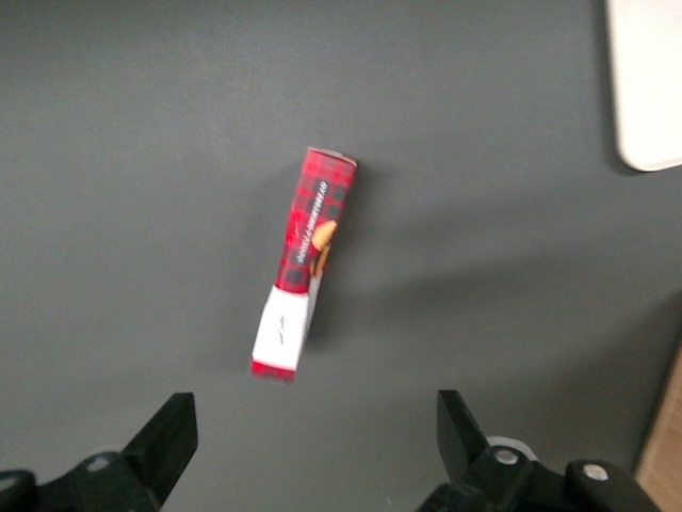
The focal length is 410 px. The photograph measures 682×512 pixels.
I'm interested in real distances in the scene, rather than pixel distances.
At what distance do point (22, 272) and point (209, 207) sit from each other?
22.7cm

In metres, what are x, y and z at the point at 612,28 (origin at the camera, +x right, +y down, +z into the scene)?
(0.255, -0.222, 0.392)

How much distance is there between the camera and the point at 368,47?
40.0cm

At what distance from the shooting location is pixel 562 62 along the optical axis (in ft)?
1.320

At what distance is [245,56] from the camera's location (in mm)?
403

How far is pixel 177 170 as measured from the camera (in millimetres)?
430

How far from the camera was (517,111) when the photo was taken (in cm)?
41.4

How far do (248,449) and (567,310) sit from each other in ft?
1.368

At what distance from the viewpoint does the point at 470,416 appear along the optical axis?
0.126 meters

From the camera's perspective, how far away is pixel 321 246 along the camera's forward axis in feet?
1.136

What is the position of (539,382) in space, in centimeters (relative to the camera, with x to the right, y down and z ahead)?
(23.3, 14.4, 49.0)

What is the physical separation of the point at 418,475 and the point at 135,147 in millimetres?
507

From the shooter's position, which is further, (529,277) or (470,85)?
(529,277)

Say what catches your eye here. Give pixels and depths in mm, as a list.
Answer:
- red cookie box (304, 266): 344 mm

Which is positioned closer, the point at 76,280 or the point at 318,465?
the point at 76,280

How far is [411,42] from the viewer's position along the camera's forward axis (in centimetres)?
39.9

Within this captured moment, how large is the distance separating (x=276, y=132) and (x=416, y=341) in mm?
276

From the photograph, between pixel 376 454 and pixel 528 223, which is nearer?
pixel 528 223
